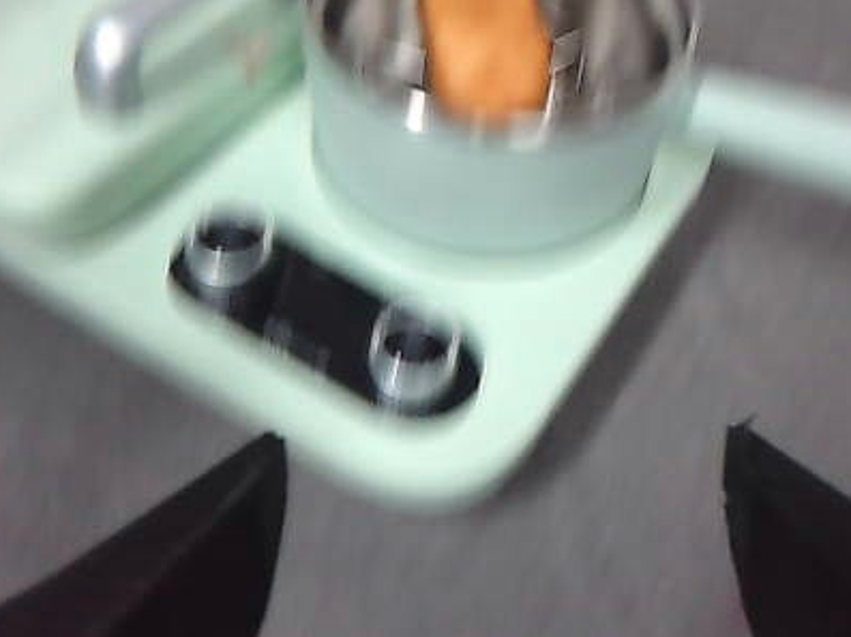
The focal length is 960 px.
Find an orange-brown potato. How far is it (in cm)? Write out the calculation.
Position in the image: (489, 46)
Endpoints: (425, 35), (543, 19)
Apparent size = √((543 - 425)² + (35 - 19)²) = 119 px
True size ≈ 4.7 cm
Depth = focal length · true size / apparent size = 960 · 4.7 / 119 = 37.9 cm
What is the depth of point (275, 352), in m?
0.360
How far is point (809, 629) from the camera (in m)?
0.095
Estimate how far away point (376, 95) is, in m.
0.341
